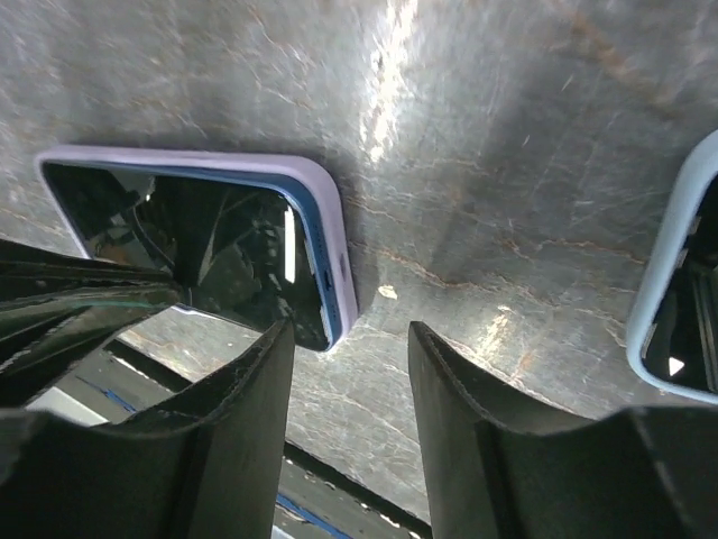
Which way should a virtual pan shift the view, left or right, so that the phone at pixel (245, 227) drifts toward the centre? left
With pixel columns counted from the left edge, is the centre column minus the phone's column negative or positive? positive
